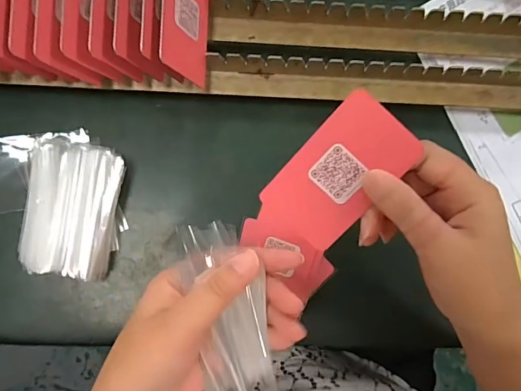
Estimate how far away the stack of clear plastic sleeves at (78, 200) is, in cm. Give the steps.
Edge pixels: (82, 143), (65, 277)
True span: about 10.2 cm
Span in pixels = sqrt((82 - 65)^2 + (277 - 143)^2) = 135 px
Focal length: about 420 px
Distance = focal length * true span / span in pixels = 420 * 10.2 / 135 = 31.7 cm
